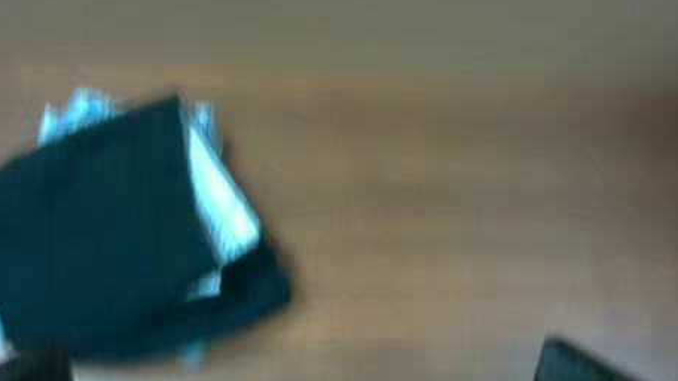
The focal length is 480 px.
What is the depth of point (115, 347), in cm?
41.3
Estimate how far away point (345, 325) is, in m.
0.498
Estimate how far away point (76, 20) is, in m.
0.577
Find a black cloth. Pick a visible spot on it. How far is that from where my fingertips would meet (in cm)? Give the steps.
Where the fingertips would meet: at (302, 361), depth: about 9.5 cm
Black cloth: at (76, 228), depth: about 41.2 cm
Ahead = object depth - fingertip depth = 41.2 - 9.5 = 31.7 cm
Right of the fingertips: about -19.7 cm
Down from the fingertips: about -0.1 cm
Straight-line distance = sqrt(ahead^2 + right^2 + down^2) = sqrt(31.7^2 + (-19.7)^2 + (-0.1)^2) = 37.3 cm
